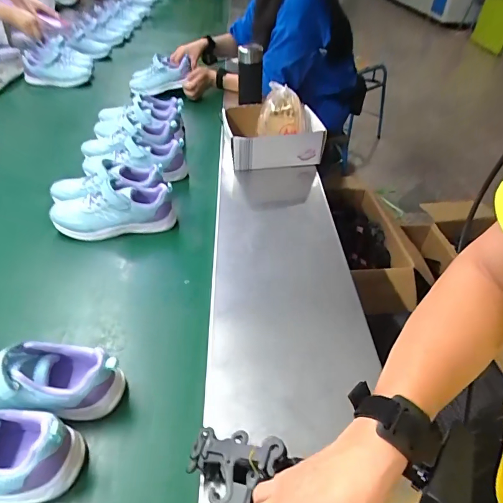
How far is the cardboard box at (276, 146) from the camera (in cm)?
99.0
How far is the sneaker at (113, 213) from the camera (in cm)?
76.6
